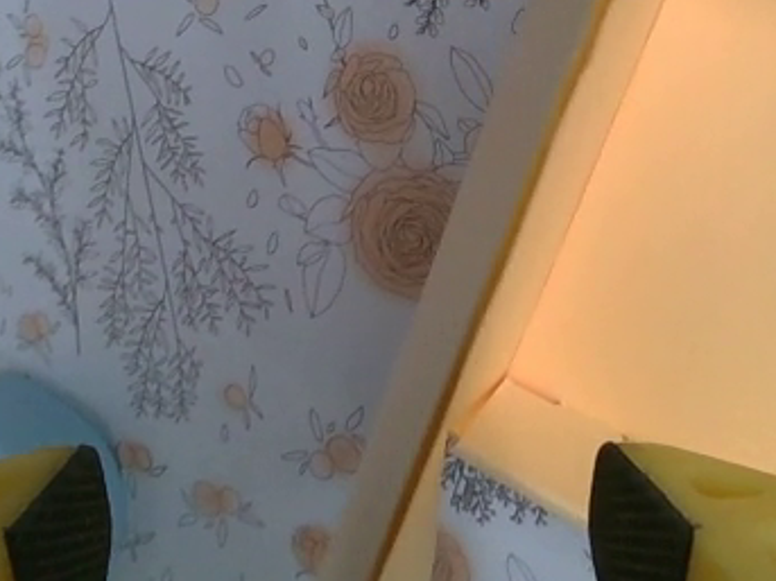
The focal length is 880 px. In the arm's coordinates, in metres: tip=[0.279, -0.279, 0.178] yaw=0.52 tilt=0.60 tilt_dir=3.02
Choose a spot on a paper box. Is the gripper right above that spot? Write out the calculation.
Paper box: pixel (747, 238)
Where the gripper would land: (634, 235)
Gap right in the picture ~ 0.028 m
Gap up in the picture ~ 0.001 m
Picture right, in the arm's axes = (cos(yaw), sin(yaw)) = (cos(0.52), sin(0.52)) = (0.868, 0.497)
Picture up, in the arm's axes = (-sin(yaw), cos(yaw)) = (-0.497, 0.868)
Move = gap right * picture right + gap up * picture up = 0.028 * (0.868, 0.497) + 0.001 * (-0.497, 0.868) = (0.024, 0.015) m
Goal = tip + move = (0.279, -0.279) + (0.024, 0.015) = (0.303, -0.264) m
Length of the move = sqrt(0.024**2 + 0.015**2) = 0.028 m
Lined up (within 0.02 m)? 0.028 >= 0.02, so no
